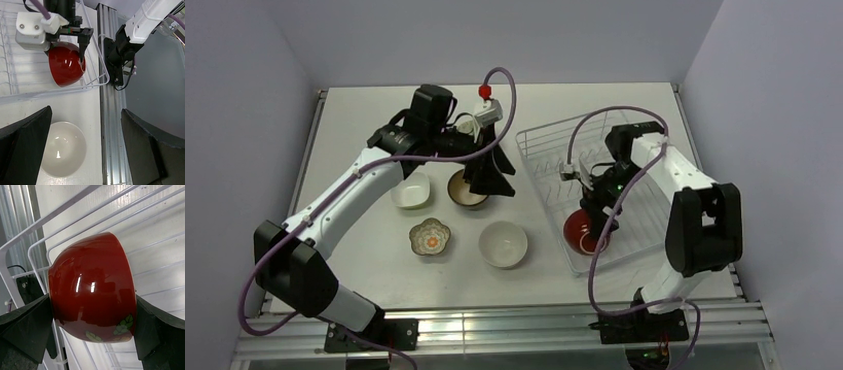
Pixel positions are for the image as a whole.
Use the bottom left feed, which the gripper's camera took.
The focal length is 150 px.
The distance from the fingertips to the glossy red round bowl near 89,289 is 4.6cm.
